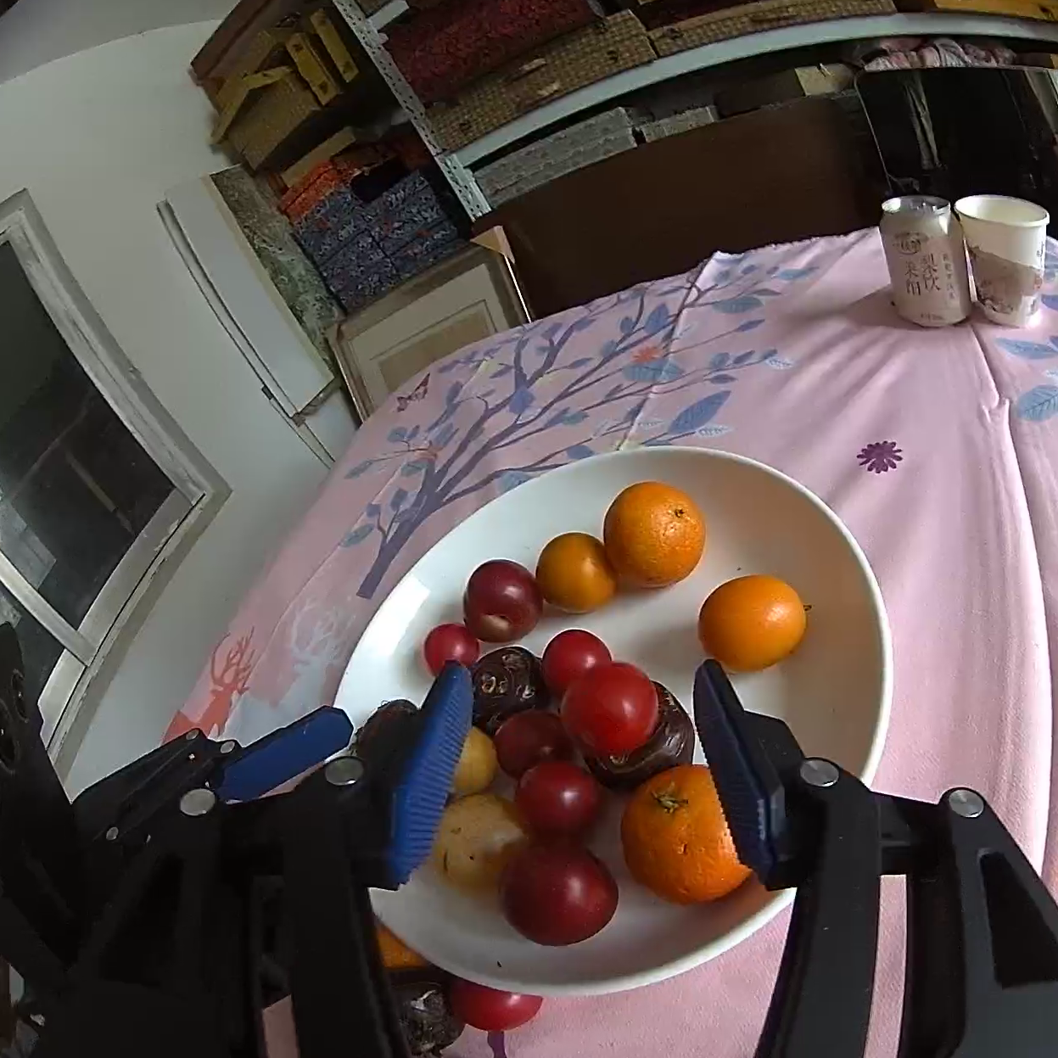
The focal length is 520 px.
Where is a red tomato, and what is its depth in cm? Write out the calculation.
Pixel: (612, 710)
Edges: (574, 740), (649, 680)
Apparent span = sqrt((649 - 574)^2 + (740 - 680)^2) = 96 px
Physical span: about 3.1 cm
Depth = focal length * physical span / apparent span = 520 * 3.1 / 96 = 16.8 cm
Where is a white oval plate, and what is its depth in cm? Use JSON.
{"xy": [767, 526], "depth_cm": 22.1}
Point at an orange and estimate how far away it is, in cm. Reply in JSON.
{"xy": [673, 829], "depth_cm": 13.2}
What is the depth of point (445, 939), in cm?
14.4
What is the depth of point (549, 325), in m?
0.586
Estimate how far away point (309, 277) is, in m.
1.331
